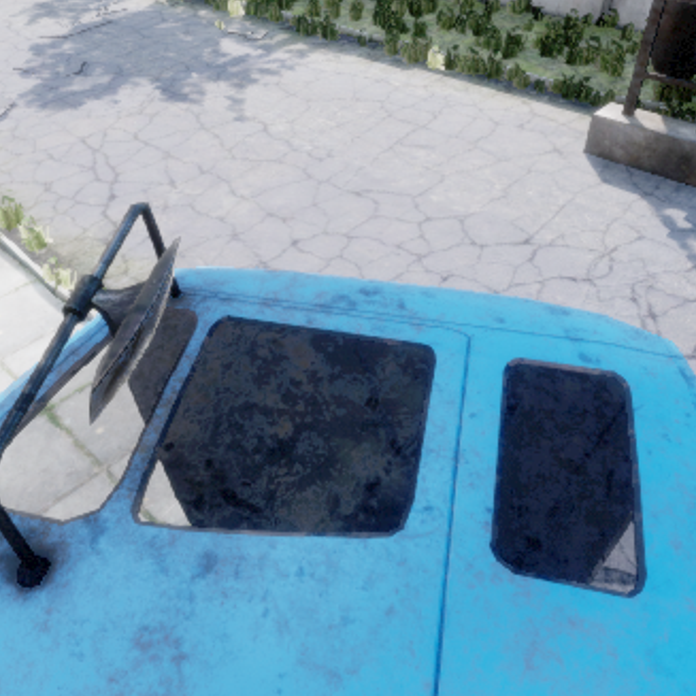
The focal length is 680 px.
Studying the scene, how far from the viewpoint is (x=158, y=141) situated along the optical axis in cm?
1053

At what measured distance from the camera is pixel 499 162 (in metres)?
9.94

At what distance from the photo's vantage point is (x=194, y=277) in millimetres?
2328

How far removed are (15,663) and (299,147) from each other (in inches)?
378

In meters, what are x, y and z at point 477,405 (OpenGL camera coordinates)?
(0.35, -0.15, -1.94)

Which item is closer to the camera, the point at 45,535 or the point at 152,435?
the point at 45,535

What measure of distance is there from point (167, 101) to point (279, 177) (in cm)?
368

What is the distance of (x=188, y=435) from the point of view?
315 centimetres

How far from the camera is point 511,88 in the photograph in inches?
473

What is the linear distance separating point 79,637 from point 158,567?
0.74ft

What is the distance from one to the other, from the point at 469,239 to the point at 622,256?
1755 mm

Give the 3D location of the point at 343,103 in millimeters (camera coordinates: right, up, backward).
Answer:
(-103, 4273, -11601)

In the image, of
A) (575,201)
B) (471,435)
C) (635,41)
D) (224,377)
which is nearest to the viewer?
(471,435)

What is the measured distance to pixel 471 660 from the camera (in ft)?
5.02

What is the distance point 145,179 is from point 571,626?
9.25m

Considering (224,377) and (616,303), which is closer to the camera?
(224,377)

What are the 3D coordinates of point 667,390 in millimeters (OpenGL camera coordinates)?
(882, -111, -1984)

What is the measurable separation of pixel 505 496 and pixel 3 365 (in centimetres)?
544

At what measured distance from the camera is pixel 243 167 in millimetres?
9872

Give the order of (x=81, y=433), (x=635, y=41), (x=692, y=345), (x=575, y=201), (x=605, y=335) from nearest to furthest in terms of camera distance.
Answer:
(x=605, y=335), (x=81, y=433), (x=692, y=345), (x=575, y=201), (x=635, y=41)

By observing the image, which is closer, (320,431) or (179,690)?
(179,690)

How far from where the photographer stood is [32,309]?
290 inches

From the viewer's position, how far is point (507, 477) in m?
3.24
